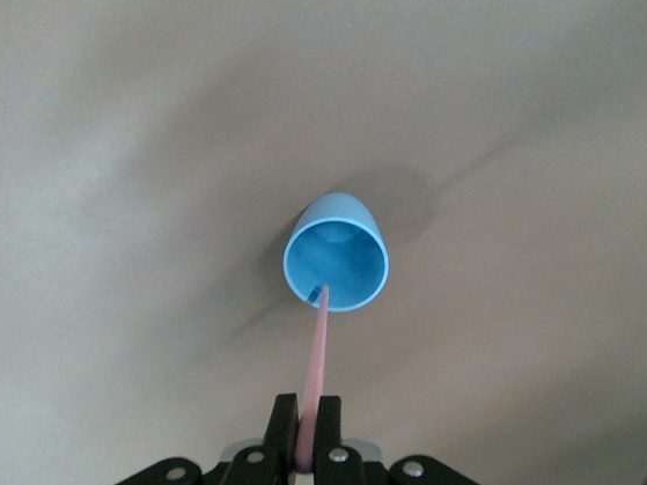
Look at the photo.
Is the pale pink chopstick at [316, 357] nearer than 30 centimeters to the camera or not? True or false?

true

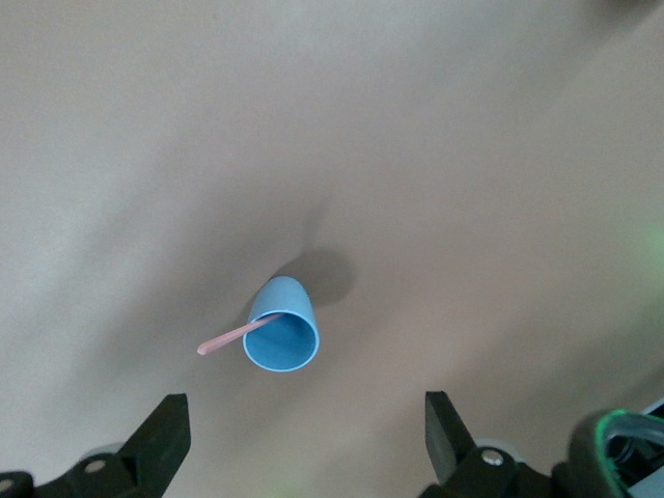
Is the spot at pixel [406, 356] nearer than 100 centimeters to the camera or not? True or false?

true

